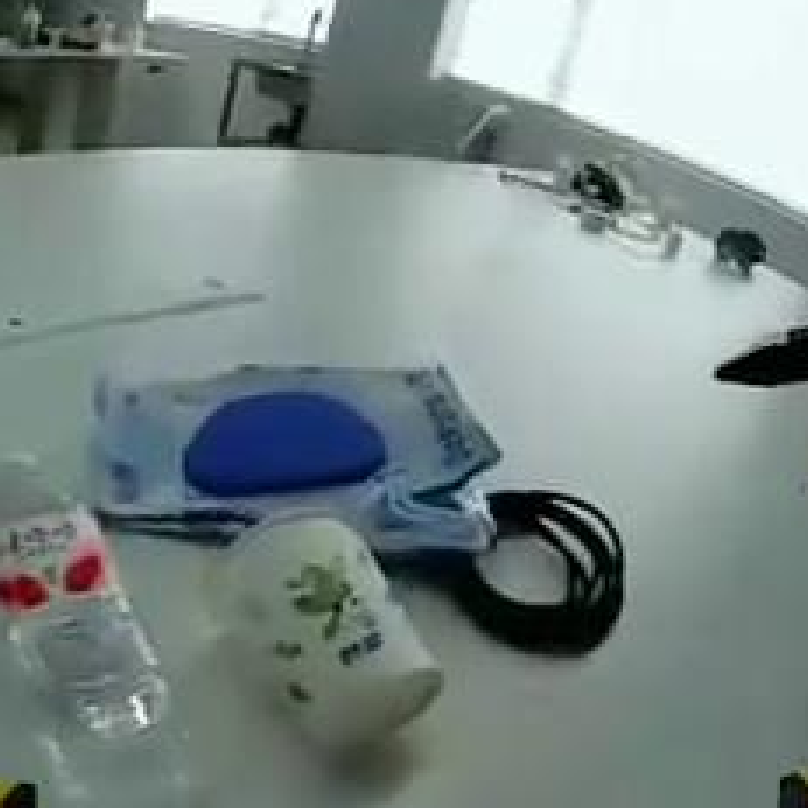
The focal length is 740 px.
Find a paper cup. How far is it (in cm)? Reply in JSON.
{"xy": [309, 613], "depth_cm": 26.5}
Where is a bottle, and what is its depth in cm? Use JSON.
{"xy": [85, 648], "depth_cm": 22.5}
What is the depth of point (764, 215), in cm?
213.9
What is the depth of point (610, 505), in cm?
49.4
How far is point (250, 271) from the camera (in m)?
0.694
